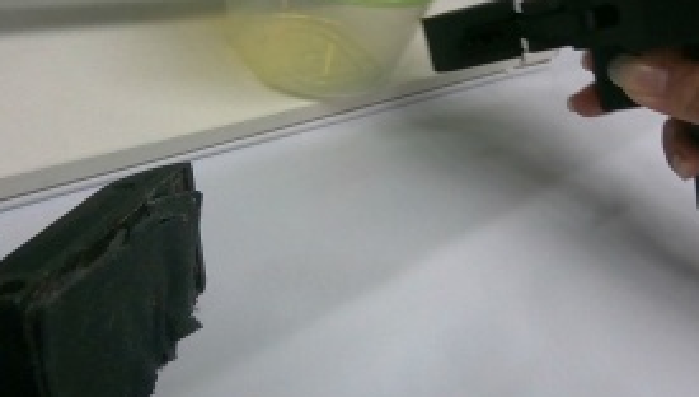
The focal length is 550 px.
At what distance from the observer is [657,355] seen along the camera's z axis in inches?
8.09

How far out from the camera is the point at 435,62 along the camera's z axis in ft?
0.756

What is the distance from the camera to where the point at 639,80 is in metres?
0.199

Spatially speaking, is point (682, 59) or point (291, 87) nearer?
point (682, 59)

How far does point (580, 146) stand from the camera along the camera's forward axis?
0.304m

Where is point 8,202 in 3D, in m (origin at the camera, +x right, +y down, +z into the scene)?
(-0.105, 0.001, 0.186)

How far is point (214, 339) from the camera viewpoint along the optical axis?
6.76 inches

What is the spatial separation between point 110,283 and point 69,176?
0.141 meters

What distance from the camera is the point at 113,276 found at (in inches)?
2.72

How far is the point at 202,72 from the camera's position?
24.2 centimetres

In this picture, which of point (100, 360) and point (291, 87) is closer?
point (100, 360)

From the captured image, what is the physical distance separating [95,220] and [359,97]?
20.2 cm

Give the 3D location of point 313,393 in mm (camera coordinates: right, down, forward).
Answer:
(-10, 56, 166)

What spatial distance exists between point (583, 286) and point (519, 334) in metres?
0.046

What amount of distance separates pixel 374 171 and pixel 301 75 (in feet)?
0.172

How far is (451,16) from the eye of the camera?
0.219 metres

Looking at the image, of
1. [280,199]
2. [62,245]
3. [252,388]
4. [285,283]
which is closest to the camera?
[62,245]

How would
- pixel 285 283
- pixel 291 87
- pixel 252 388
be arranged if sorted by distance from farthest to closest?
pixel 291 87, pixel 285 283, pixel 252 388

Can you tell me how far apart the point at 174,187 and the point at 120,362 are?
24 millimetres

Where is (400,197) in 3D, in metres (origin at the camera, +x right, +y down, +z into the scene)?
(0.022, -0.001, 0.236)

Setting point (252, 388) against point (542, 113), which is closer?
point (252, 388)

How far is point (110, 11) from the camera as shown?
10.12 inches

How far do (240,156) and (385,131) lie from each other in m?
0.073
